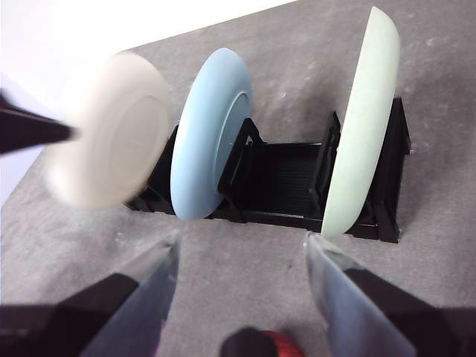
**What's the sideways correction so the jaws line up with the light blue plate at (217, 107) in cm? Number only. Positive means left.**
+2.4

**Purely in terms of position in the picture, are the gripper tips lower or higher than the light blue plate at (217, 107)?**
lower

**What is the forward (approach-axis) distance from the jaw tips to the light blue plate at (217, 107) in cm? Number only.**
19.7

